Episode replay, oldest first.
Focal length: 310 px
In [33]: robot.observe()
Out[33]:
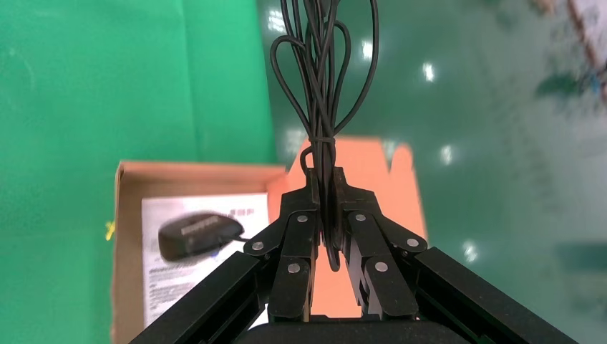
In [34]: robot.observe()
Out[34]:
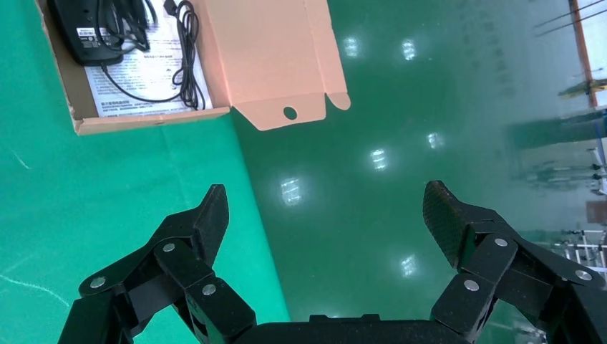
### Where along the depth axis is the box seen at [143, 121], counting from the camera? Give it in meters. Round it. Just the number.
0.37

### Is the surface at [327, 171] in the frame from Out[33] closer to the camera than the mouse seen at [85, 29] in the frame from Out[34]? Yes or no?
Yes.

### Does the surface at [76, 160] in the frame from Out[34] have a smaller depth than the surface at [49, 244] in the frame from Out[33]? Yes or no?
No.

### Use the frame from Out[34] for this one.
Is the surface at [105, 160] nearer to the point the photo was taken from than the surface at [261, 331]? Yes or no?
No.

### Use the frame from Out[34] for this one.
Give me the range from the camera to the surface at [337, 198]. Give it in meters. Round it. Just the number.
0.63

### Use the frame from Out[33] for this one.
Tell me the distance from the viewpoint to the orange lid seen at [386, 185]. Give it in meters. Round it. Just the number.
0.50

